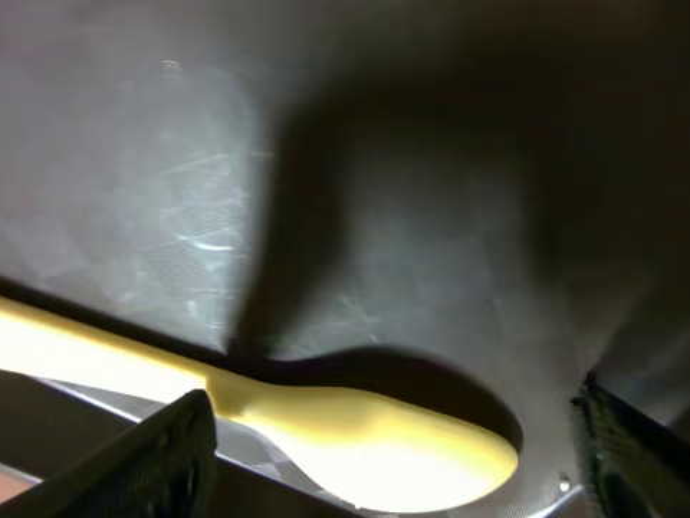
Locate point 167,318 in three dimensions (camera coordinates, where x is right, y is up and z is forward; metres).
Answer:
(-0.037, -0.013, 0.102)

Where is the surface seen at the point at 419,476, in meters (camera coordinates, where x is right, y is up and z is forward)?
(0.017, -0.049, 0.105)

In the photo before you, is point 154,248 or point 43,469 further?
point 43,469

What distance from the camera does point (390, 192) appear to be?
78mm

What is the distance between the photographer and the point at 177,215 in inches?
3.46

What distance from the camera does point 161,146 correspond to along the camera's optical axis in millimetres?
82

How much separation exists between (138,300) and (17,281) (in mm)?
27

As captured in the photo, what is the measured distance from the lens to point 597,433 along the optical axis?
8.2 centimetres

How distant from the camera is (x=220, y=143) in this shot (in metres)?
0.079

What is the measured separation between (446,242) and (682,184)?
0.038m

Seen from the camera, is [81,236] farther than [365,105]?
Yes

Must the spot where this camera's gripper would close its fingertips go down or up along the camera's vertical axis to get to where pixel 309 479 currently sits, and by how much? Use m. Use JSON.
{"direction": "down", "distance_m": 0.023}

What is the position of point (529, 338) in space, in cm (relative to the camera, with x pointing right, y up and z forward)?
(3.6, -1.5, 8.7)

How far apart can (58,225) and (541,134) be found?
0.089 m

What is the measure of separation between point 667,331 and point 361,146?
0.214ft

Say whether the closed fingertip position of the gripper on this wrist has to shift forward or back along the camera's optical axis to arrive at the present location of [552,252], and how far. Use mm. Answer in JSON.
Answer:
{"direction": "back", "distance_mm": 17}

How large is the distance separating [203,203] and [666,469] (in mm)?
84

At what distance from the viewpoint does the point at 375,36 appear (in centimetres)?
6.6

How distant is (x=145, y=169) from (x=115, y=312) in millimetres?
36

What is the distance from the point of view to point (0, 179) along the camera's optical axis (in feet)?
0.300

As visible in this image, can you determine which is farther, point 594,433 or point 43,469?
point 43,469

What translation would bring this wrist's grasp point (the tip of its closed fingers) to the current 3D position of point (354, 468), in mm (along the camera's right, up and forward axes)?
(-6, -13, 12)

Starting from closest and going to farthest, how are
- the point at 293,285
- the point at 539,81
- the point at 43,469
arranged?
the point at 539,81 < the point at 293,285 < the point at 43,469

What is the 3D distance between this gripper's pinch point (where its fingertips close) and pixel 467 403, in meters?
0.019

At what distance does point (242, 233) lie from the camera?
0.286 ft

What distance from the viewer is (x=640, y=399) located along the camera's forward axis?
89 millimetres

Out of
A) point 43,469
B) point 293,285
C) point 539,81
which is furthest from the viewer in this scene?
point 43,469
